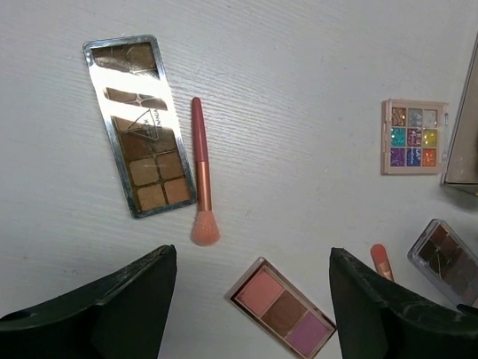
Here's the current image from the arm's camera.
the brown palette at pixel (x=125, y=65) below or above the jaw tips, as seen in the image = above
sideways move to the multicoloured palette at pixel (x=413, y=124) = right: 15 centimeters
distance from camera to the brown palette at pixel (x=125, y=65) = 26 centimeters
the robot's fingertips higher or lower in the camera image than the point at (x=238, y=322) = higher
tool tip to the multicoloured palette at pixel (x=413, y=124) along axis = 20 centimeters
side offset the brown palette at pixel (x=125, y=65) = left: 10 centimeters
